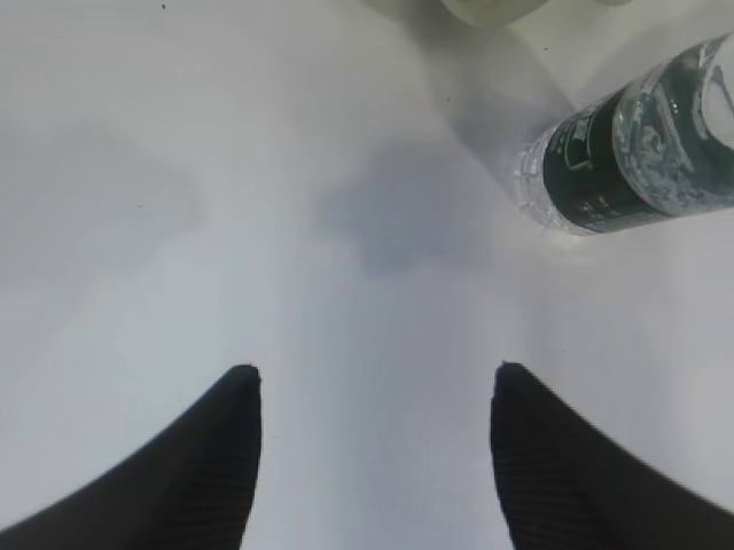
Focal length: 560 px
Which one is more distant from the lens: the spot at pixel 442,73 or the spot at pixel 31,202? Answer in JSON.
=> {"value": "spot at pixel 442,73"}
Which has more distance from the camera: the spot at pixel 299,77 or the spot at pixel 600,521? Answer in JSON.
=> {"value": "spot at pixel 299,77"}
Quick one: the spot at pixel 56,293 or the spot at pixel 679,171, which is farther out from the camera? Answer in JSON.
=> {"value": "spot at pixel 56,293"}
